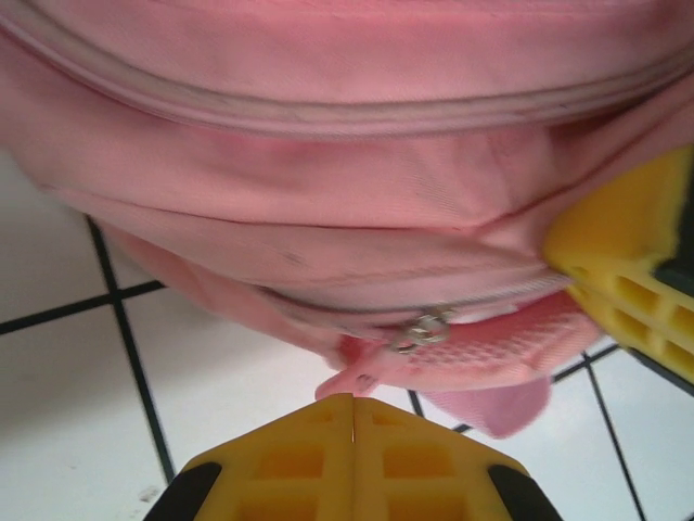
[request] Nearer to camera: the spot at (x=39, y=449), or the spot at (x=116, y=88)? Answer in a sentence.
[reply] Comparing the spot at (x=39, y=449) with the spot at (x=116, y=88), the nearer to the camera is the spot at (x=116, y=88).
[request] How much distance lies between the spot at (x=49, y=237) and the spot at (x=116, y=88), point to point? [inches] Answer in a sentence.
[reply] The segment joining the spot at (x=49, y=237) and the spot at (x=116, y=88) has a length of 3.4 inches.
[request] Quick one: depth of the spot at (x=258, y=459)? [inches] Answer in a sentence.
[reply] Along the camera's viewing axis, the spot at (x=258, y=459) is 2.6 inches out.
[request] Given the spot at (x=49, y=237) and the spot at (x=624, y=297), return the one closer to the camera. Answer in a sentence.
[reply] When the spot at (x=49, y=237) and the spot at (x=624, y=297) are compared by distance to the camera, the closer is the spot at (x=624, y=297).
[request] Give me the range from the camera to the spot at (x=50, y=399). [inches] Answer in a sentence.
[reply] The camera is separated from the spot at (x=50, y=399) by 5.6 inches.
